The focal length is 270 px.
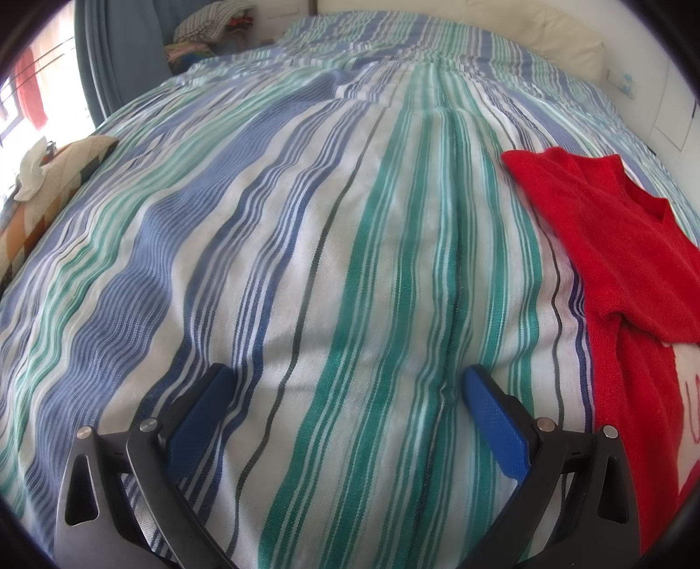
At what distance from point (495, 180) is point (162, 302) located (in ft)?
0.642

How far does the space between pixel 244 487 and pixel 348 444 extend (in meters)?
0.036

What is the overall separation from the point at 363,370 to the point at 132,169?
0.294 meters

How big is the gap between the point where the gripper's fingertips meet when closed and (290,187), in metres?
0.096

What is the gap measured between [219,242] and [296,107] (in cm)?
18.5

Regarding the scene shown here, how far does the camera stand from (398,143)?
0.520 ft

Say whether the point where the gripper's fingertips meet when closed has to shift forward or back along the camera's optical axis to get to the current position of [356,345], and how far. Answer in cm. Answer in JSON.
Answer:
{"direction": "back", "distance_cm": 4.3}

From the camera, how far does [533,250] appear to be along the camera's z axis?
0.111 meters

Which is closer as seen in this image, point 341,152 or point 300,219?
point 300,219

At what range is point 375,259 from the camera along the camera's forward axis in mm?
106

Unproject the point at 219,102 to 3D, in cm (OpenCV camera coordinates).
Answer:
(-17.7, -26.0, 27.7)

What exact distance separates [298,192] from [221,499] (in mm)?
139

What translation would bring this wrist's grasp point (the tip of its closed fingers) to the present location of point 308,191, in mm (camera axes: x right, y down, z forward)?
(-20, -86, 4)

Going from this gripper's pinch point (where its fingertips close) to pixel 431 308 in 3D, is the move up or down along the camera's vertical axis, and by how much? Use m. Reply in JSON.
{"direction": "up", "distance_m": 0.028}

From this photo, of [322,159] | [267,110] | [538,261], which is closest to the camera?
[538,261]

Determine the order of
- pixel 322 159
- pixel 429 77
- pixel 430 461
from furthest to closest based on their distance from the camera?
pixel 429 77
pixel 322 159
pixel 430 461

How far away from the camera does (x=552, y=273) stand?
10.4 cm

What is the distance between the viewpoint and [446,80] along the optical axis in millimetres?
317

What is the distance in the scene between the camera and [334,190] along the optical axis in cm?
13.3

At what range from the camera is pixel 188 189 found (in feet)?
0.496

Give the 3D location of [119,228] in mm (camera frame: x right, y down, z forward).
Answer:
(-157, -43, 133)

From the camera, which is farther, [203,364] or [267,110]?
[267,110]

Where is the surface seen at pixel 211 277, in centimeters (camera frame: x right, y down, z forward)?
(-5.9, -0.6, 10.7)

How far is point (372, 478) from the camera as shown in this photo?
0.207ft

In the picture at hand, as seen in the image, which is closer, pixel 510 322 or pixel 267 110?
pixel 510 322

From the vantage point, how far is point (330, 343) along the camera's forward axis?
0.088 meters

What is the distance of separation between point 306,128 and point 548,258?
18.6 cm
